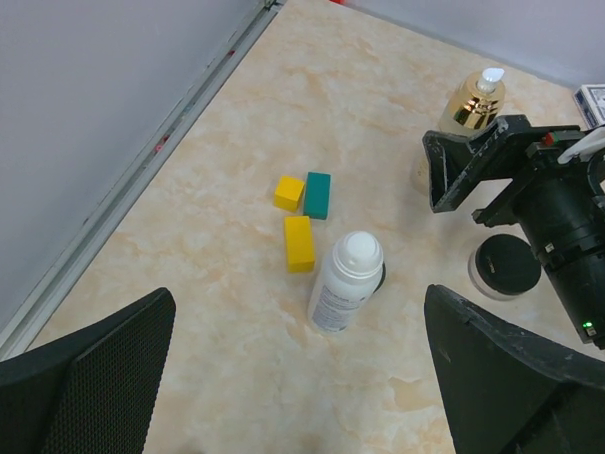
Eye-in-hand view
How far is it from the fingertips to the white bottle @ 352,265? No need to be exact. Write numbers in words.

Thirteen centimetres

